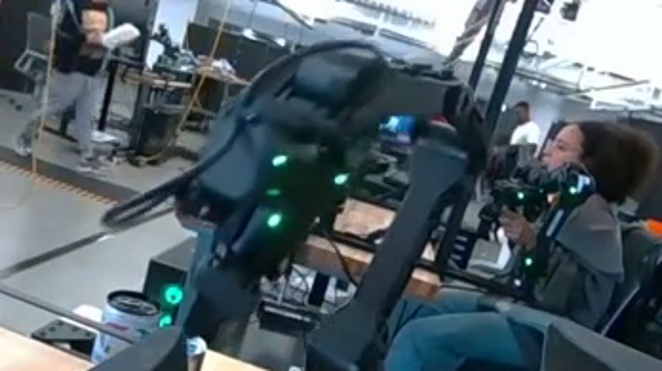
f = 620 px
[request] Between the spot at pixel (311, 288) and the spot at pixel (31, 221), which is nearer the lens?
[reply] The spot at pixel (311, 288).
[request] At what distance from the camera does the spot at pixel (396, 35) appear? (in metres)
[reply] 5.20 meters.
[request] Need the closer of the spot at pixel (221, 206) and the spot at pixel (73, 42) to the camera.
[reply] The spot at pixel (221, 206).
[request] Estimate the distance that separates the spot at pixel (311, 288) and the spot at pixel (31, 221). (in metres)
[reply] 1.97 meters.
